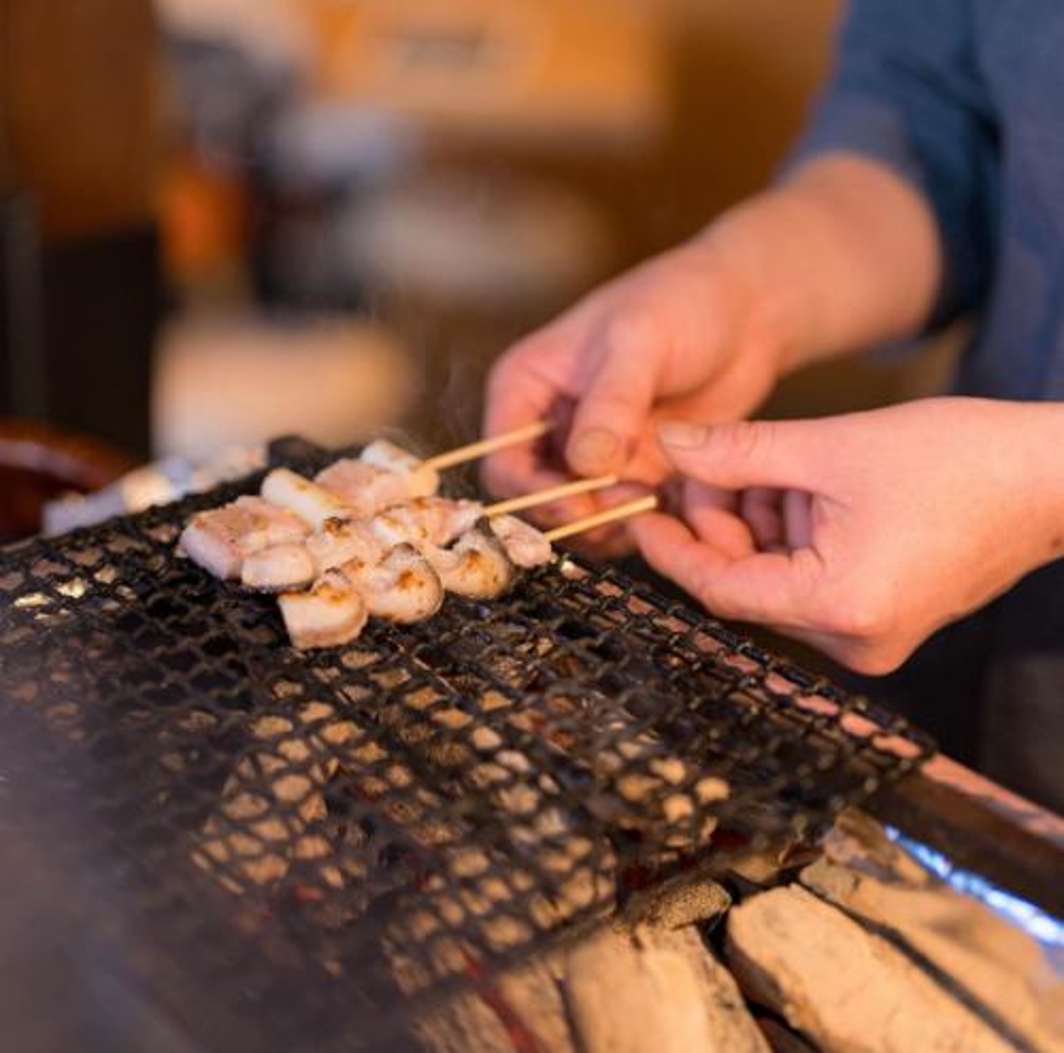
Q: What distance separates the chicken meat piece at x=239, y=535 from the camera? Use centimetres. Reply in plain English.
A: It's roughly 74.2 centimeters from the lens.
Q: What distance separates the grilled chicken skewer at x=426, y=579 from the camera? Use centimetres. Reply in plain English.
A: It's roughly 72.3 centimeters from the lens.
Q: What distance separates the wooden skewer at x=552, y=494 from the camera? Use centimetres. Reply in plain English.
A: It's roughly 80.4 centimeters from the lens.
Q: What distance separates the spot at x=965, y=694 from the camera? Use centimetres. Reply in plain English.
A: It's roughly 101.4 centimeters from the lens.
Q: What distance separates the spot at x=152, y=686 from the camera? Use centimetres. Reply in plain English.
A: It's roughly 68.9 centimeters from the lens.
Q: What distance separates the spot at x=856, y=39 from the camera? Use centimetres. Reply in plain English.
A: It's roughly 102.5 centimeters from the lens.
